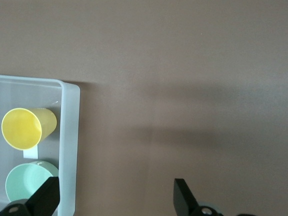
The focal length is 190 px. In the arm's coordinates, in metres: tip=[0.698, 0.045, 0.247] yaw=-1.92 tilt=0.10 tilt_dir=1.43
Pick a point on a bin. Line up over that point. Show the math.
Bin: pixel (68, 153)
Where the gripper would land: (136, 132)
Error right in the picture: about -0.128 m
Error up in the picture: about -0.033 m
Picture right, in the arm's axes = (cos(yaw), sin(yaw)) = (cos(-1.92), sin(-1.92)) = (-0.342, -0.940)
Picture up, in the arm's axes = (-sin(yaw), cos(yaw)) = (0.940, -0.342)
Move = error right * picture right + error up * picture up = -0.128 * (-0.342, -0.940) + (-0.033) * (0.940, -0.342) = (0.013, 0.132) m
New position = tip + move = (0.698, 0.045) + (0.013, 0.132) = (0.711, 0.177) m
Length of the move = sqrt(0.013^2 + 0.132^2) = 0.133 m
Lined up before the move (within 0.02 m)? 0.133 >= 0.02, so no
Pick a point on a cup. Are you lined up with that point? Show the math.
Cup: pixel (27, 128)
Where the gripper would land: (136, 132)
Error right in the picture: about -0.219 m
Error up in the picture: about 0.014 m
Picture right, in the arm's axes = (cos(yaw), sin(yaw)) = (cos(-1.92), sin(-1.92)) = (-0.342, -0.940)
Picture up, in the arm's axes = (-sin(yaw), cos(yaw)) = (0.940, -0.342)
Move = error right * picture right + error up * picture up = -0.219 * (-0.342, -0.940) + 0.014 * (0.940, -0.342) = (0.088, 0.201) m
New position = tip + move = (0.698, 0.045) + (0.088, 0.201) = (0.786, 0.246) m
Length of the move = sqrt(0.088^2 + 0.201^2) = 0.219 m
Lined up (within 0.02 m)? 0.219 >= 0.02, so no
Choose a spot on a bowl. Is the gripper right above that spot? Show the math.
Bowl: pixel (27, 179)
Where the gripper would land: (136, 132)
Error right in the picture: about -0.257 m
Error up in the picture: about -0.116 m
Picture right, in the arm's axes = (cos(yaw), sin(yaw)) = (cos(-1.92), sin(-1.92)) = (-0.342, -0.940)
Picture up, in the arm's axes = (-sin(yaw), cos(yaw)) = (0.940, -0.342)
Move = error right * picture right + error up * picture up = -0.257 * (-0.342, -0.940) + (-0.116) * (0.940, -0.342) = (-0.021, 0.281) m
New position = tip + move = (0.698, 0.045) + (-0.021, 0.281) = (0.677, 0.326) m
Length of the move = sqrt((-0.021)^2 + 0.281^2) = 0.282 m
Lined up (within 0.02 m)? 0.282 >= 0.02, so no
